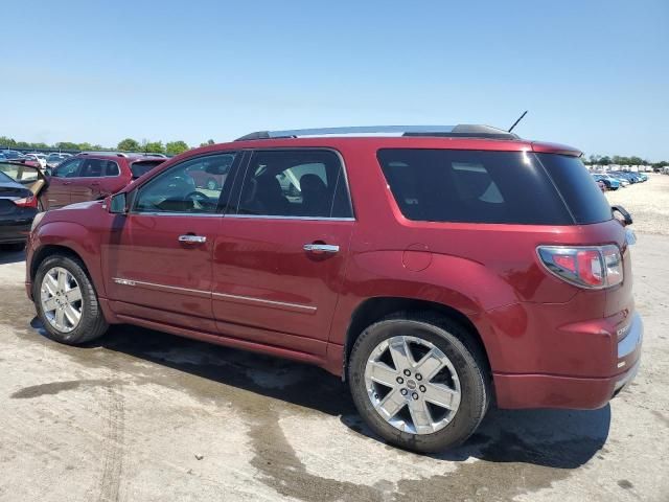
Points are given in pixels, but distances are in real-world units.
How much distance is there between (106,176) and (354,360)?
9724 millimetres

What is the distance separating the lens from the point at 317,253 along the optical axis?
3.52 metres

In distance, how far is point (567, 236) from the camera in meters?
2.92

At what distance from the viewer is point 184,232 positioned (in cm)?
411

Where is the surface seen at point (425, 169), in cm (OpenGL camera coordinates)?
(54, 48, -339)

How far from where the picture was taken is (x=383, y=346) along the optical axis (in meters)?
3.35

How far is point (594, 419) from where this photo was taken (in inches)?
152

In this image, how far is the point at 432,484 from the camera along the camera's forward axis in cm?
300

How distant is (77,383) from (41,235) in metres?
1.53

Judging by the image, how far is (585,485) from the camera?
120 inches

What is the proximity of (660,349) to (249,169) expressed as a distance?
4135 mm

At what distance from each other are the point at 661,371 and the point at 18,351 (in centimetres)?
531

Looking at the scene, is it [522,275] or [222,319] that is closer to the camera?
[522,275]

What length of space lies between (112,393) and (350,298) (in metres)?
1.86

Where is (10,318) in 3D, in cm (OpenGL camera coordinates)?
(-320, -67, -566)

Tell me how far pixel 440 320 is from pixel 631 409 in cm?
186

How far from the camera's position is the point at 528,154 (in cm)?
315

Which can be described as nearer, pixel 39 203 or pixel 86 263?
pixel 86 263

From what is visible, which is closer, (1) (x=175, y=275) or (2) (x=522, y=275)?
(2) (x=522, y=275)

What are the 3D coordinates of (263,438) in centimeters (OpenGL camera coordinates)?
(-42, -112, -342)

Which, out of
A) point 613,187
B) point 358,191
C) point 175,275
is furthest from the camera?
point 613,187

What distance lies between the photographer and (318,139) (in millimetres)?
3787

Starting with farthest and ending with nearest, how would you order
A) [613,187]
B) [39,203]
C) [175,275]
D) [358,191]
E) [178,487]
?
[613,187], [39,203], [175,275], [358,191], [178,487]
